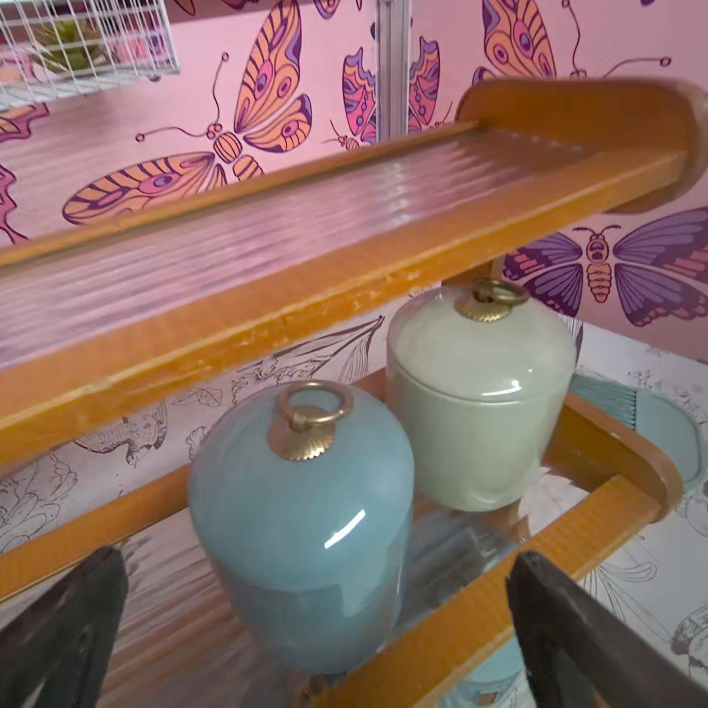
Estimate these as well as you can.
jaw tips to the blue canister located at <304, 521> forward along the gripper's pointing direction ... 0.018 m
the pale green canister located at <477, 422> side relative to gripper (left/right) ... Right
